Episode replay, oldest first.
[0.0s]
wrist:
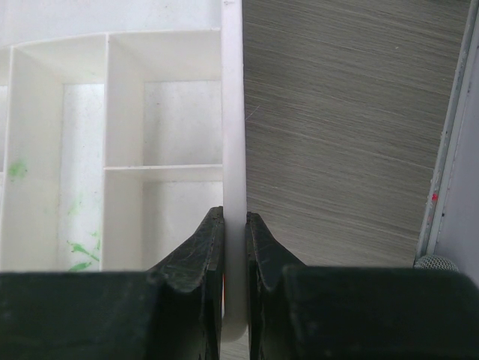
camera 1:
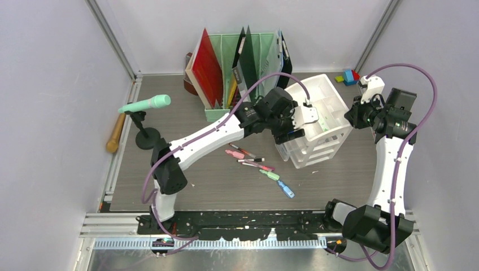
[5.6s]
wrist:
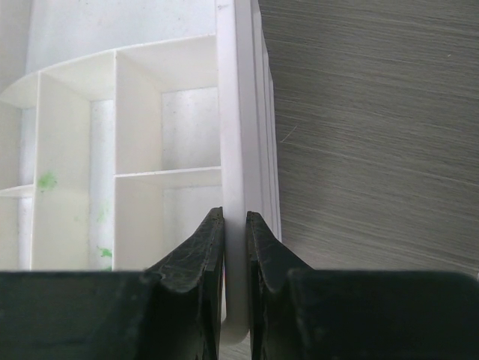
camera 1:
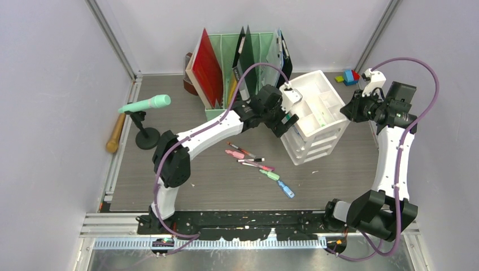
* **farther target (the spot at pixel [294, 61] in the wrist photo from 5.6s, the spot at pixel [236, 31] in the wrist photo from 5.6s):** The spot at pixel [294, 61] in the wrist photo from 5.6s
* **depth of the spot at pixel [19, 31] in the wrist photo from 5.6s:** 0.222 m
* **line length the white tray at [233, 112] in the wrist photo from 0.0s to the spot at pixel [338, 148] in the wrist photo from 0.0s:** 0.298 m
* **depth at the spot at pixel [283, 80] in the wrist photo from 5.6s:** 0.406 m
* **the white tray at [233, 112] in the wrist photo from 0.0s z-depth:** 0.130 m
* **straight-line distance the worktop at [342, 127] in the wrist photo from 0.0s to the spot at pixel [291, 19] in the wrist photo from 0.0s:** 0.157 m
